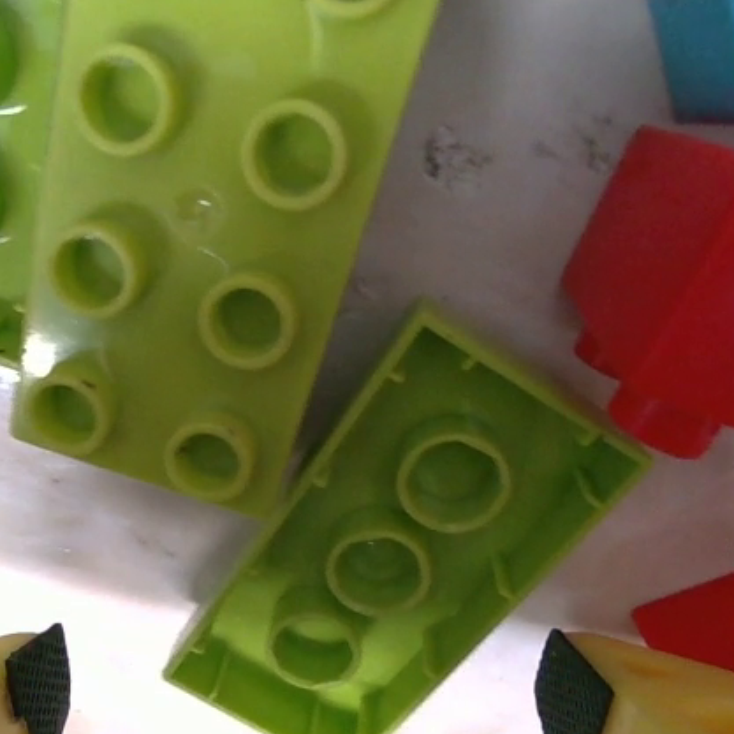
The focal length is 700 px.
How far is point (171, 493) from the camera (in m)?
0.10
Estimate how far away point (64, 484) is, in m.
0.10
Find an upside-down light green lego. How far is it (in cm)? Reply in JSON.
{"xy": [411, 530], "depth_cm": 8.9}
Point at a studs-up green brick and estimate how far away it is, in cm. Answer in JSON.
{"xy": [217, 222], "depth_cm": 6.8}
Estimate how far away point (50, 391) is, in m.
0.08
